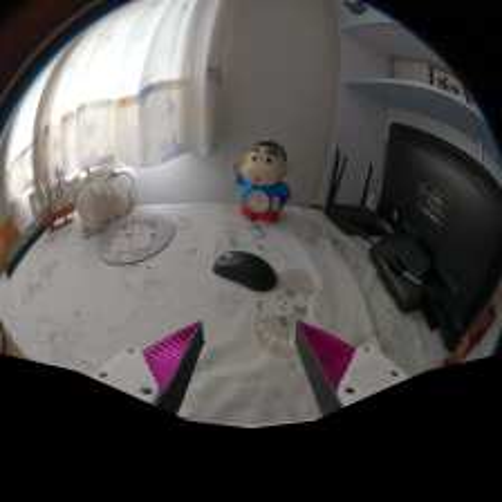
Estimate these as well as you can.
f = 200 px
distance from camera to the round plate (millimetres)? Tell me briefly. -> Estimated at 435 mm.
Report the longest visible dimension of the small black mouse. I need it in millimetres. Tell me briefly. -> Roughly 120 mm at its longest.
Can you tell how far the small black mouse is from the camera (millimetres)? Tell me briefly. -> About 356 mm.
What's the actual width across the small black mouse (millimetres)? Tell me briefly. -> Roughly 59 mm.
